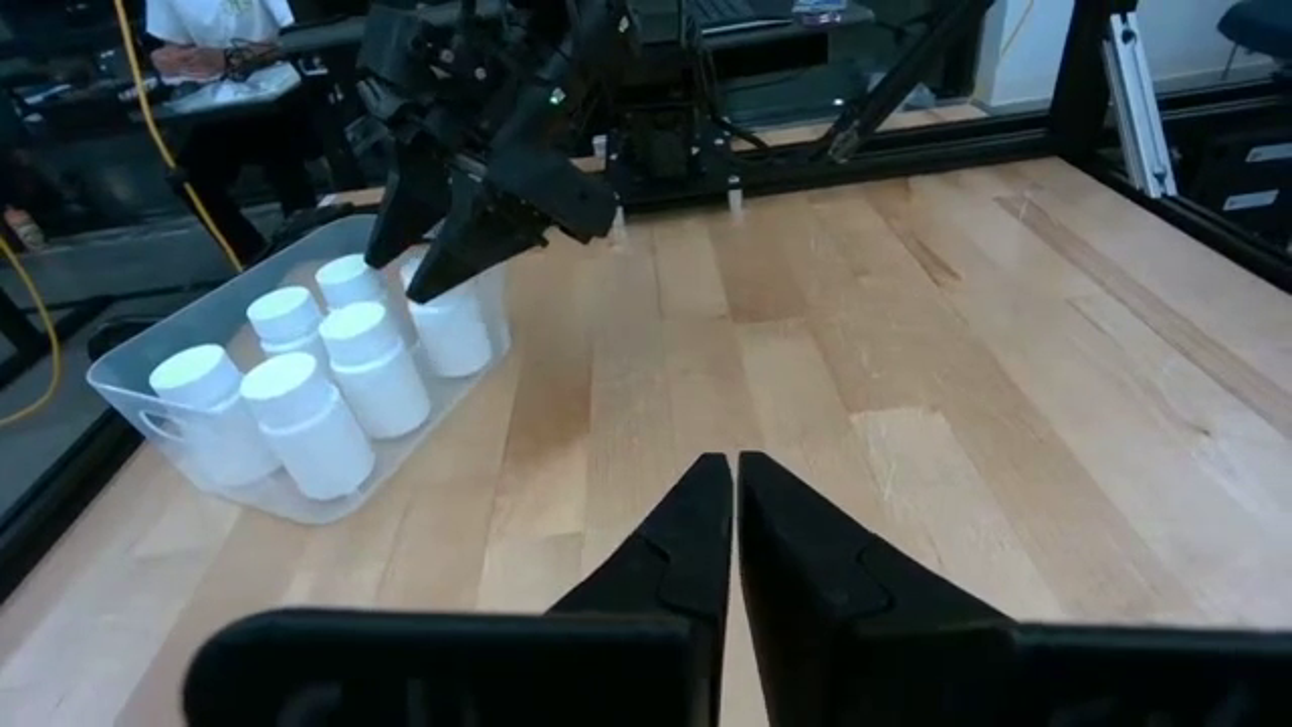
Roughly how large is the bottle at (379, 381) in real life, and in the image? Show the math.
Actual span ≈ 7.6 cm
Edge pixels: (343, 309), (406, 433)
Span in the image = √((406 - 343)² + (433 - 309)²) = 139 px
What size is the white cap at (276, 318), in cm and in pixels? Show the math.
Actual span ≈ 3.7 cm
Edge pixels: (254, 330), (314, 301)
Span in the image = √((314 - 254)² + (330 - 301)²) = 67 px
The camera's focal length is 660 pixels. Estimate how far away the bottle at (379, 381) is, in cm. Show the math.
Distance from the camera = focal length × actual span / span in the image = 660 × 7.6 / 139 = 36.1 cm
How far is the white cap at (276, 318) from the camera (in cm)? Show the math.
Distance from the camera = focal length × actual span / span in the image = 660 × 3.7 / 67 = 36.4 cm
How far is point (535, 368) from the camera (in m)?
0.415
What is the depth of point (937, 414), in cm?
33.5
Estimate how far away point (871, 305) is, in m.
0.423
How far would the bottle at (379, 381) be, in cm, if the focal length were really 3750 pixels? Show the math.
Distance from the camera = focal length × actual span / span in the image = 3750 × 7.6 / 139 = 205.0 cm
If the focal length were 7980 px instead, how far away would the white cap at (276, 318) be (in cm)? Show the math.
Distance from the camera = focal length × actual span / span in the image = 7980 × 3.7 / 67 = 440.7 cm
